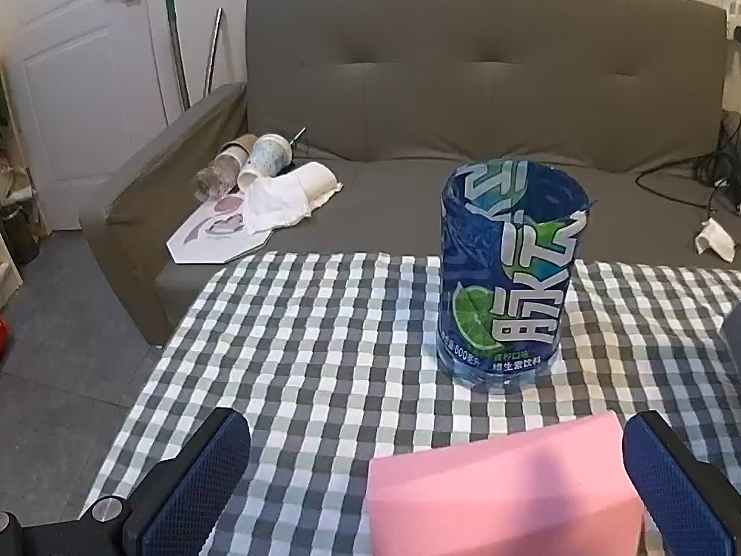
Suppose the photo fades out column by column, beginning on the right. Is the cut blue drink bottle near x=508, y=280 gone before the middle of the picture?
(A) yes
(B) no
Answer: A
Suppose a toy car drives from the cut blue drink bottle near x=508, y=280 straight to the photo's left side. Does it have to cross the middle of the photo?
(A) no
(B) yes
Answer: B
